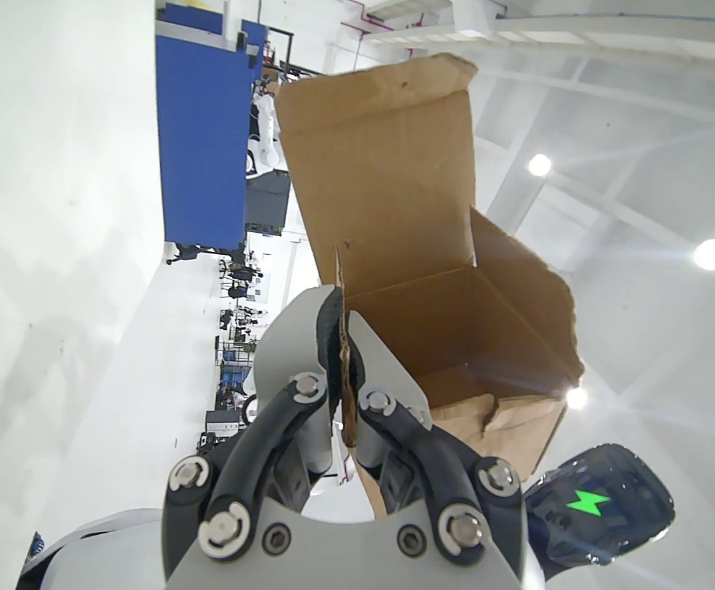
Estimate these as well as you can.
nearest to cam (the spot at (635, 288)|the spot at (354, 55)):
the spot at (635, 288)
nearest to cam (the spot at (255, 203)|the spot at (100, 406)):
the spot at (100, 406)
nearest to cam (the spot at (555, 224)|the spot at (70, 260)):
the spot at (70, 260)
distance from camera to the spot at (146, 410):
290 cm
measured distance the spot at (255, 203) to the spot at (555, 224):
448 cm
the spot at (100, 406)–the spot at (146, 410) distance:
98 cm
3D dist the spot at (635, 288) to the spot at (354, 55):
685 cm
